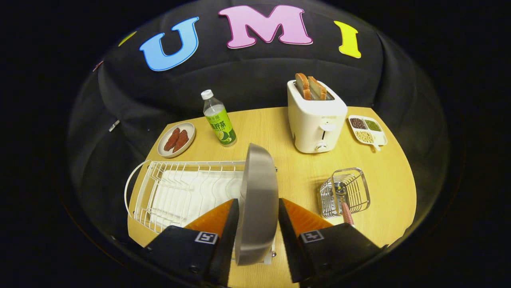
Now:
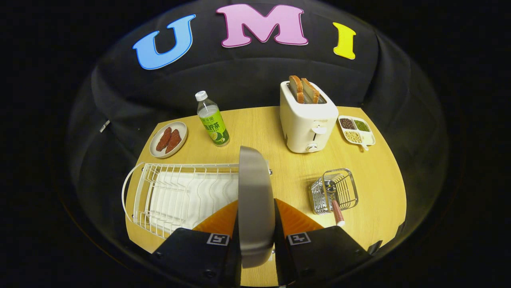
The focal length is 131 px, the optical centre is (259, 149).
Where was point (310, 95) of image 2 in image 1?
[317, 92]
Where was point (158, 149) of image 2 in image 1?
[165, 148]
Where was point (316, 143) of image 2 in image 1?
[325, 142]
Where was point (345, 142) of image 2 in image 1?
[356, 142]
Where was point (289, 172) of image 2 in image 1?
[297, 173]
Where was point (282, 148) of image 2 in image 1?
[290, 148]
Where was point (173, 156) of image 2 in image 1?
[180, 155]
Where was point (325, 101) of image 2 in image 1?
[332, 98]
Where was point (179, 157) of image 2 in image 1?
[185, 156]
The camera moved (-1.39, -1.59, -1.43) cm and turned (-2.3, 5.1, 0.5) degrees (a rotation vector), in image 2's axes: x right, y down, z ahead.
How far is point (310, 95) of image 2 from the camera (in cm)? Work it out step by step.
Match in image 1: (317, 92)
Lens distortion: too large to triangulate
Depth ≈ 30.2 cm
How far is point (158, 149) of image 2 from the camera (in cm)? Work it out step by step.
Match in image 1: (165, 148)
Lens distortion: too large to triangulate
Depth ≈ 42.4 cm
